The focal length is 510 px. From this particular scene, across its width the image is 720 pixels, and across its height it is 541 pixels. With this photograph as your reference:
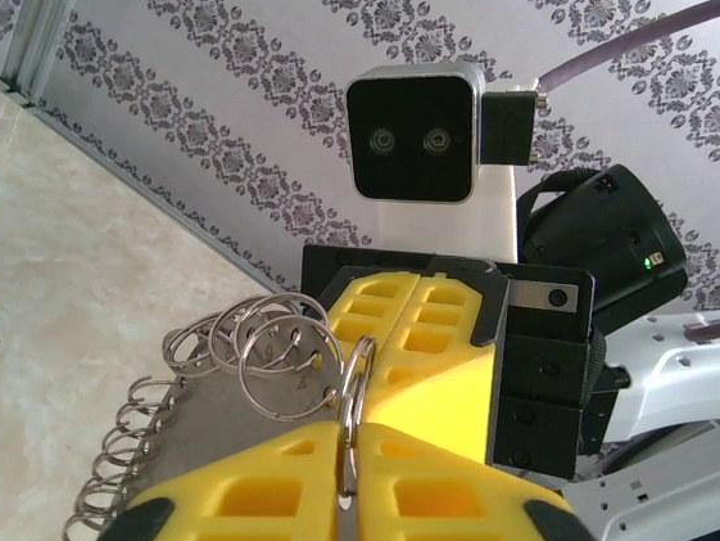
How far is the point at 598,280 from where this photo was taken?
0.754 feet

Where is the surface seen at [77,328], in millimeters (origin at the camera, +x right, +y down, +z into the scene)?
(-252, 52, 441)

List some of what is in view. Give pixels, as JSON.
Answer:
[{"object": "keyring", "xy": [243, 369]}]

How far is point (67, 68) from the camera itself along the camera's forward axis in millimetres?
662

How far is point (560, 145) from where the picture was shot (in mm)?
597

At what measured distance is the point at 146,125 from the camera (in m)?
0.678

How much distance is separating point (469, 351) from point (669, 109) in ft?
1.897

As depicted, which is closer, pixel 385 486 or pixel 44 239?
pixel 385 486

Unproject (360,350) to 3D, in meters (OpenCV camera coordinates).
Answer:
(0.000, 0.018, 0.117)

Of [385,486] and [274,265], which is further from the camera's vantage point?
[274,265]

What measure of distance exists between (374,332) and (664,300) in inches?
7.32

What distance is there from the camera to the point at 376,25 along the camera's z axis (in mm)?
574

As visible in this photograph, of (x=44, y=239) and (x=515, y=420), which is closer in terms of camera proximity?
(x=515, y=420)

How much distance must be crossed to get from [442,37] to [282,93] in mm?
203

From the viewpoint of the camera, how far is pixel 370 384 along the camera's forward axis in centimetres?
10.8

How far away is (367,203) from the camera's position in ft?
2.203

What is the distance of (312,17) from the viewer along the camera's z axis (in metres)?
0.583

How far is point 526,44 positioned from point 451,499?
0.584 m
